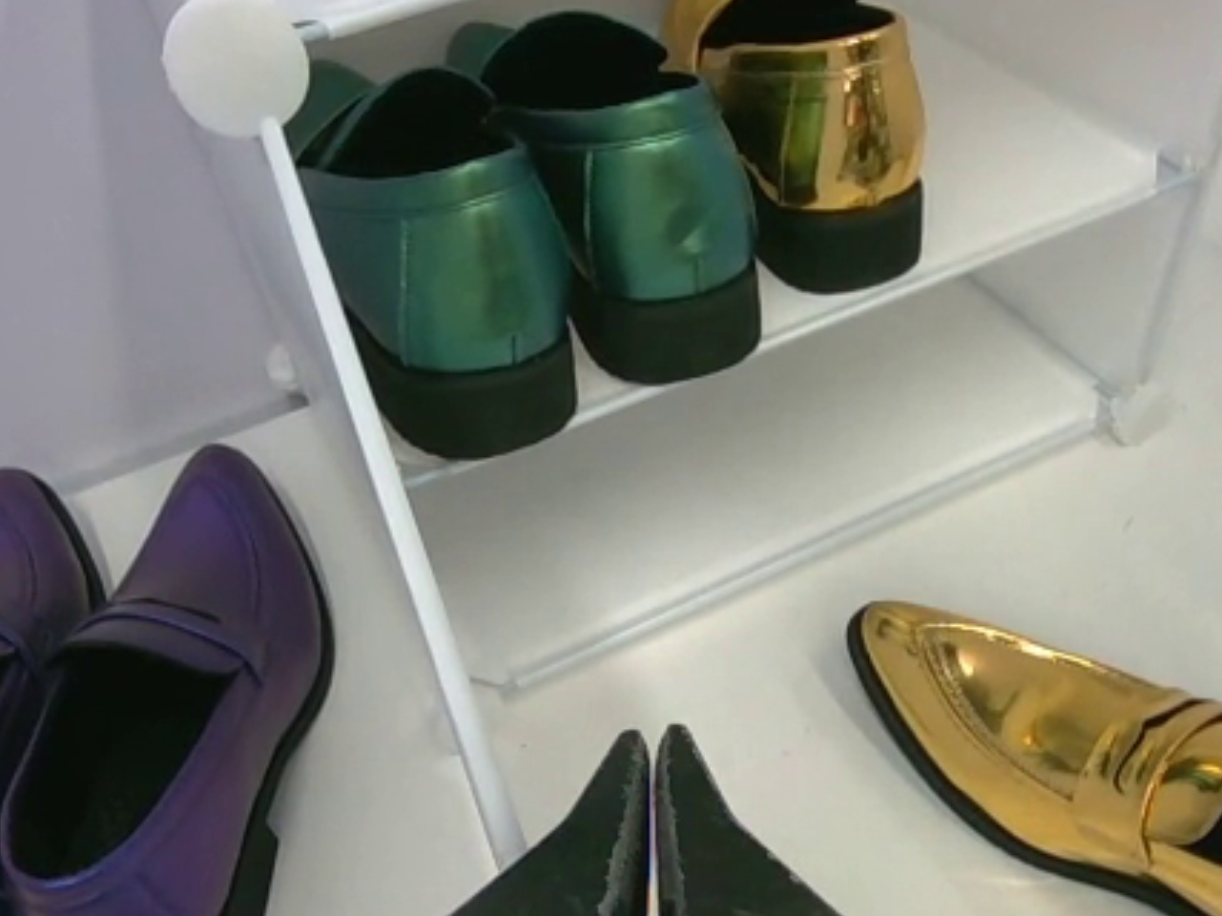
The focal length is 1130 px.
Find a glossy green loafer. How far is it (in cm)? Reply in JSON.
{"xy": [631, 147], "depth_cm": 41.1}
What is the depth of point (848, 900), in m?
0.482
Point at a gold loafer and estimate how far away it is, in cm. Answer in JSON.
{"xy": [1171, 800], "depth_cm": 43.3}
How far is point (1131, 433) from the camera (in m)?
0.633
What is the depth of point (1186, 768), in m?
0.434
